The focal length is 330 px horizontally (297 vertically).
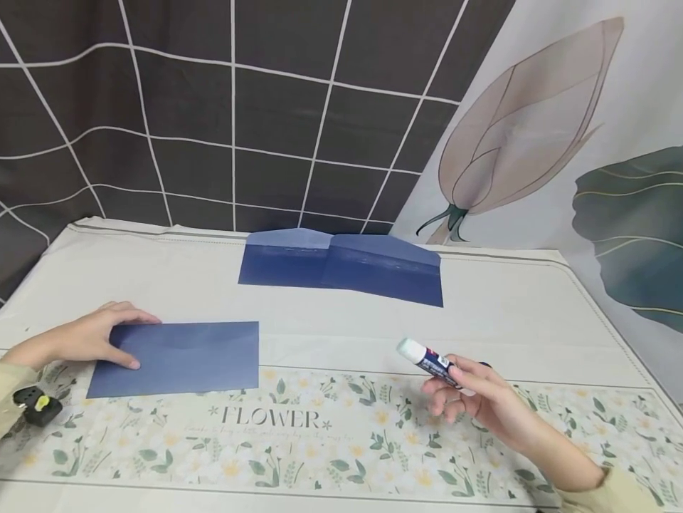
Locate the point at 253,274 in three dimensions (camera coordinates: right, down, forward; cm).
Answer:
(-15.8, 3.5, 58.5)

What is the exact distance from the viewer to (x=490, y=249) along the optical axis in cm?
72.6

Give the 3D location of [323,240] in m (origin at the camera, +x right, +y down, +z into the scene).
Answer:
(-0.036, -0.035, 0.664)

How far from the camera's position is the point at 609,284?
66.7 centimetres

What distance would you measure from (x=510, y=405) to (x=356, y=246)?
0.386 metres

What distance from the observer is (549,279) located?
0.681 m

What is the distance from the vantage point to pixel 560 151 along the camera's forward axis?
21.76 inches

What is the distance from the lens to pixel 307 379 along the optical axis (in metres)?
0.464

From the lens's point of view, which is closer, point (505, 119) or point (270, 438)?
point (270, 438)

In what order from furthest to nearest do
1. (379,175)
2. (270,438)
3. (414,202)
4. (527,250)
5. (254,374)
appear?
(527,250) → (414,202) → (379,175) → (254,374) → (270,438)

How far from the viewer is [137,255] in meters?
0.565

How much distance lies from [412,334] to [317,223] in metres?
0.282

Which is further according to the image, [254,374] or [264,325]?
[264,325]

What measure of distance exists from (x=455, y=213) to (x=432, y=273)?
13.7 cm

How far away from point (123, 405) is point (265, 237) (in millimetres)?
375

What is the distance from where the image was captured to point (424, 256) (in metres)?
0.666

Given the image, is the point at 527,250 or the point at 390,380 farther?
the point at 527,250

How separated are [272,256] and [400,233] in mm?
261

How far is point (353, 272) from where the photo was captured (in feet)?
2.043

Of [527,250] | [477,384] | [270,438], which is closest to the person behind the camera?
[477,384]

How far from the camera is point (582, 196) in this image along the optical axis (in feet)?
2.055

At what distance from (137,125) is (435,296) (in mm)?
562

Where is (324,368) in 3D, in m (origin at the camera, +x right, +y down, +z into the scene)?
(-0.025, 0.179, 0.482)
